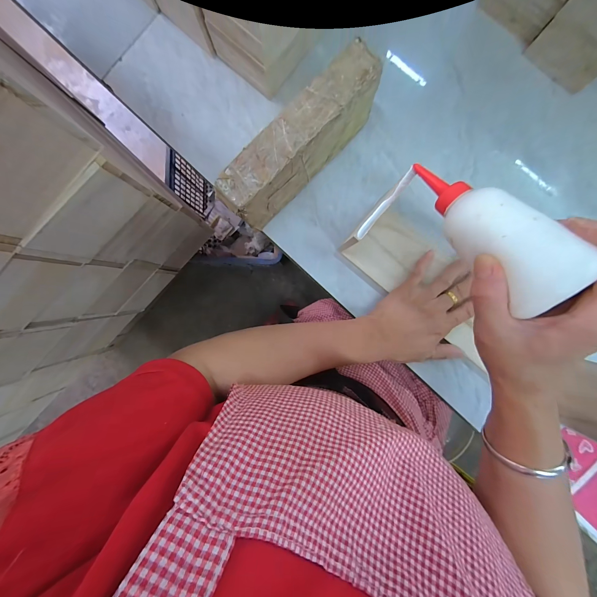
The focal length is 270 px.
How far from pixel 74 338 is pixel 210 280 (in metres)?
0.620

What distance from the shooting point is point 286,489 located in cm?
14.8

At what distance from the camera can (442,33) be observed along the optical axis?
36.9 cm

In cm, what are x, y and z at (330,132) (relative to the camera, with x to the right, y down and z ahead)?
(3.5, -18.2, 30.0)

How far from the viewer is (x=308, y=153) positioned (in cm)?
29.4

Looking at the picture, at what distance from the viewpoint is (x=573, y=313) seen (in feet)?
0.595

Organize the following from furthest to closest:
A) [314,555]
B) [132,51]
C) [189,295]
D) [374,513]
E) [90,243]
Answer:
[189,295], [132,51], [90,243], [374,513], [314,555]

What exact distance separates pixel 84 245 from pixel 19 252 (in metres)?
0.063

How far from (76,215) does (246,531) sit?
32.5 centimetres

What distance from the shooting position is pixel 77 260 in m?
0.334

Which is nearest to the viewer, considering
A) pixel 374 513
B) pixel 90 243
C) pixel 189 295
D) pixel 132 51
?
pixel 374 513

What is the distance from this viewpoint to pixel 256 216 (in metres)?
0.325

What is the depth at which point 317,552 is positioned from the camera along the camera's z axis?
0.144m

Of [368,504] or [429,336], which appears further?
[429,336]

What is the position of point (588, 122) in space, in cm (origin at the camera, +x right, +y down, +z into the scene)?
(39.1, -23.8, 36.8)

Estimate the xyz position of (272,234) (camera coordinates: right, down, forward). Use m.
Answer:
(-0.037, -0.090, 0.382)

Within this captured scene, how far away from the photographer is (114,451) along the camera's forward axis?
5.80 inches

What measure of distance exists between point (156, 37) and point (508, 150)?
0.503 metres

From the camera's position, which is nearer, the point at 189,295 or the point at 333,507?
the point at 333,507

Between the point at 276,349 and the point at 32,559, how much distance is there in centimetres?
20.2

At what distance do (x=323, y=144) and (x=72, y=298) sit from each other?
406mm

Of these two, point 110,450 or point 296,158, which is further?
point 296,158

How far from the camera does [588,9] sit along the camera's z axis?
0.959ft
